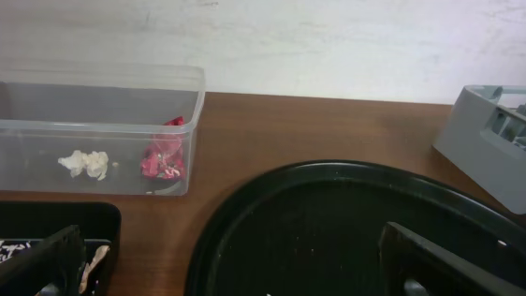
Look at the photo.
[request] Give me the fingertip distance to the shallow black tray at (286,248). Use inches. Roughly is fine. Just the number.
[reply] 9
